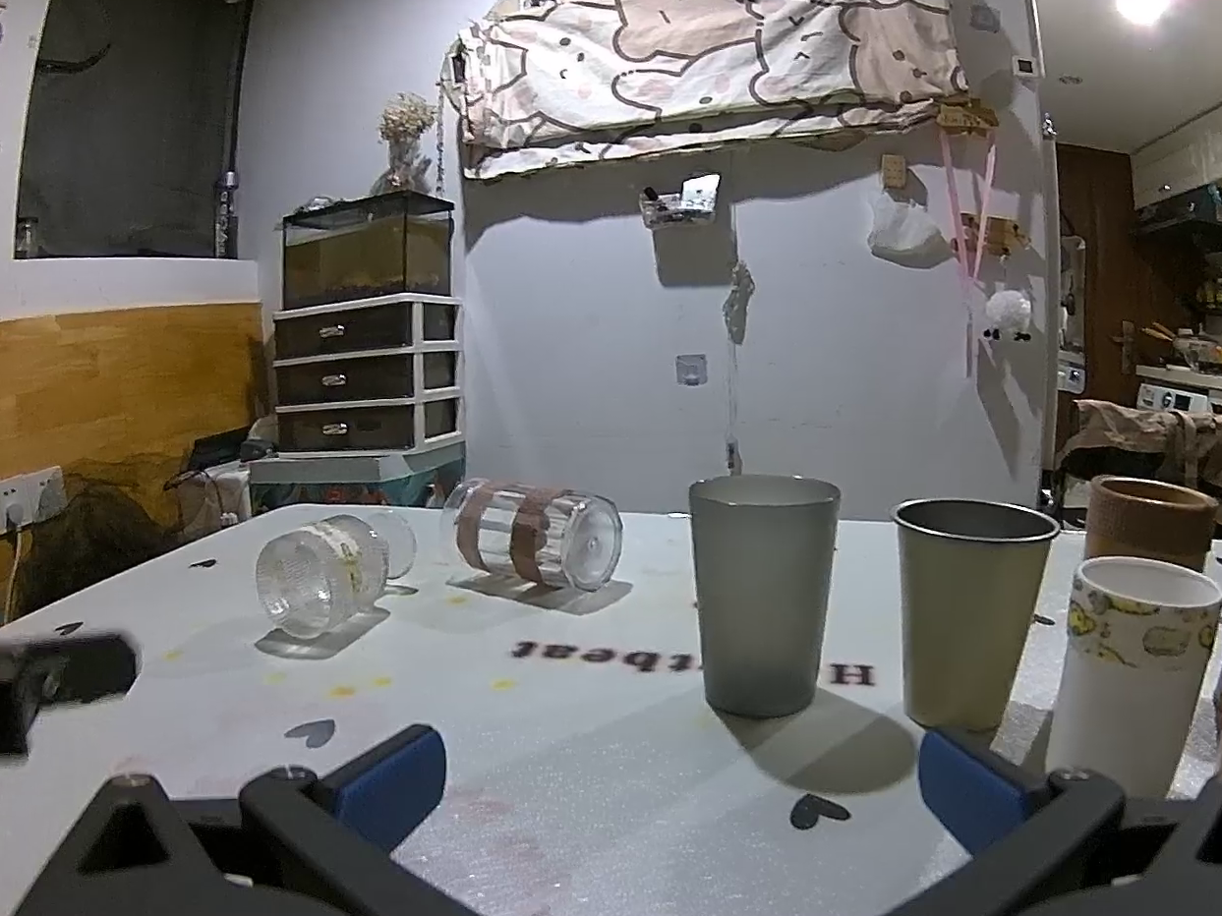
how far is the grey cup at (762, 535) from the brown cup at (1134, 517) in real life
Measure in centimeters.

~18.6 cm

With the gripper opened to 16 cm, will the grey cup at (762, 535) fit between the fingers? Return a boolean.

true

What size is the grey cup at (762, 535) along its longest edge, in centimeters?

~12.7 cm

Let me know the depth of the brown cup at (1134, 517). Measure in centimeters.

~31.1 cm

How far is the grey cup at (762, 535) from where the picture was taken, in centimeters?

~33.7 cm

